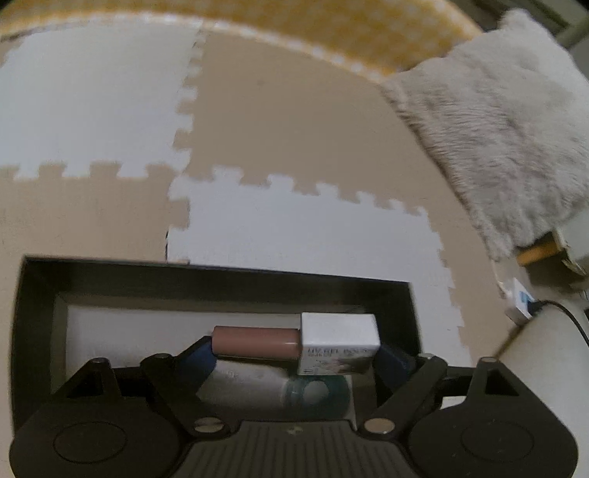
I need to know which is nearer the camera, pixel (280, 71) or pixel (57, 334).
Pixel (57, 334)

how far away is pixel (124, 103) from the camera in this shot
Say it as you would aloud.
Twenty-one centimetres

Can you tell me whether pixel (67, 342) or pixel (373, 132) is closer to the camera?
Pixel (67, 342)

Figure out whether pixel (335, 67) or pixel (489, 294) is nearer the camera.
Pixel (489, 294)

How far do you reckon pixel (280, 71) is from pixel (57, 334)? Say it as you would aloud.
Thirty-seven centimetres

